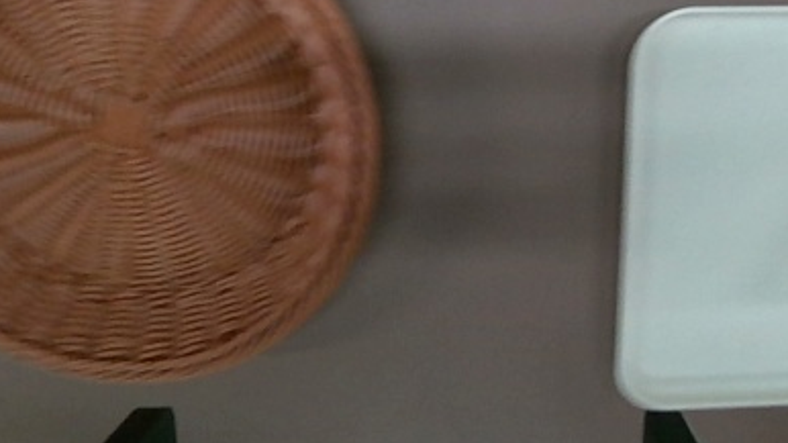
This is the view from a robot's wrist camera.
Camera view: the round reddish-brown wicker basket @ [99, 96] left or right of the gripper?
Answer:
left
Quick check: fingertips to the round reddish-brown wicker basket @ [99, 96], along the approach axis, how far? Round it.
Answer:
approx. 30 cm
